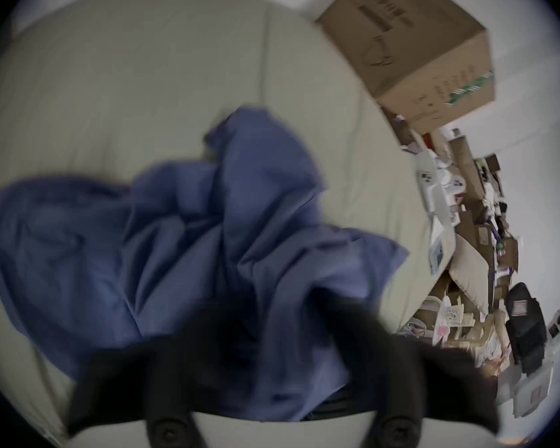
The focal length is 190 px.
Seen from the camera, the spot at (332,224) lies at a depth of 21.7 cm.
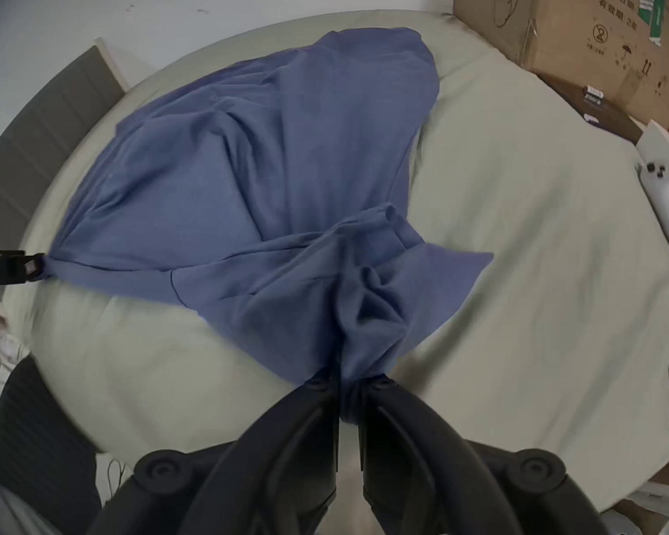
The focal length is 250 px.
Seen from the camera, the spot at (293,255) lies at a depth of 15.0 cm.
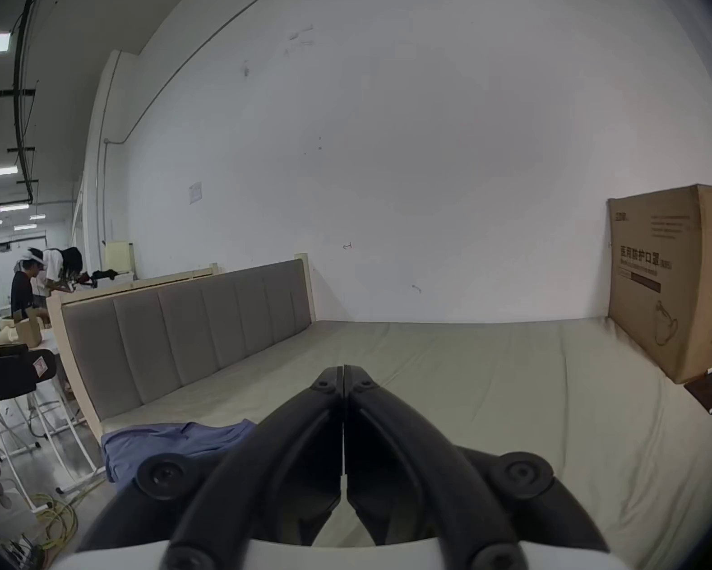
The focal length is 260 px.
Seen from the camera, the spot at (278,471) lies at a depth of 5.3 cm.
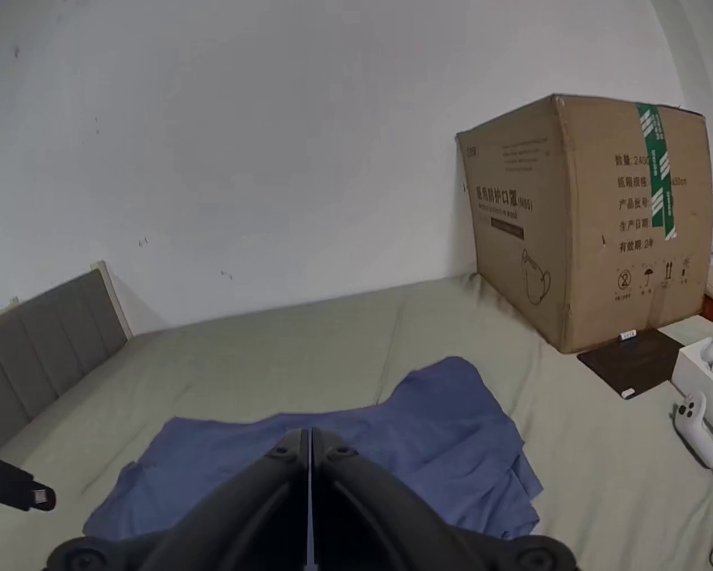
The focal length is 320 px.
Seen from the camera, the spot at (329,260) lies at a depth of 115.1 cm.
